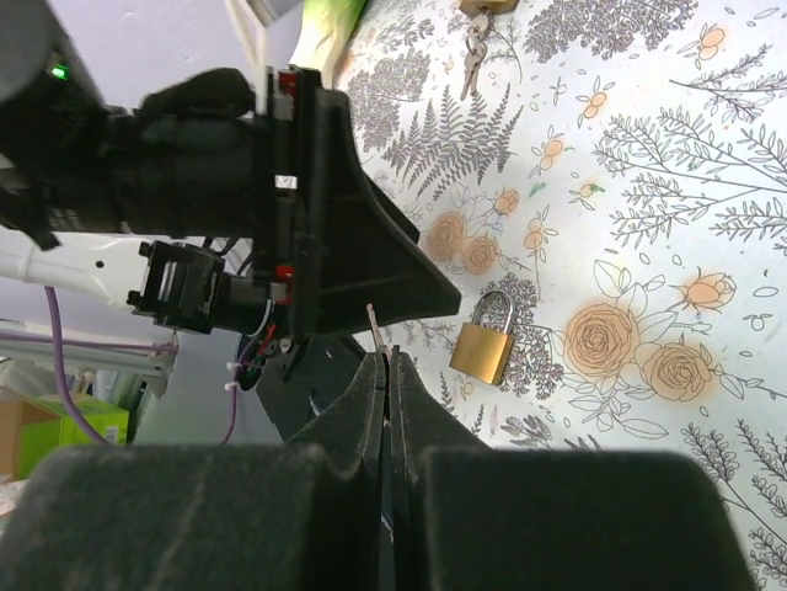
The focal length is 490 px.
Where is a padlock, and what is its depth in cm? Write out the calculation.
Location: (482, 351)
Edges: (473, 377), (502, 291)
Apparent size = sqrt((502 - 473)**2 + (377 - 291)**2) = 91 px
True size ~ 5.8 cm
Depth = focal length * true size / apparent size = 490 * 5.8 / 91 = 31.2 cm
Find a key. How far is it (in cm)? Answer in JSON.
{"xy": [476, 52], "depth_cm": 38.4}
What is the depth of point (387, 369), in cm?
13.0
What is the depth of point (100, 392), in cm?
101.3
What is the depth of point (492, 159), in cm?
34.4
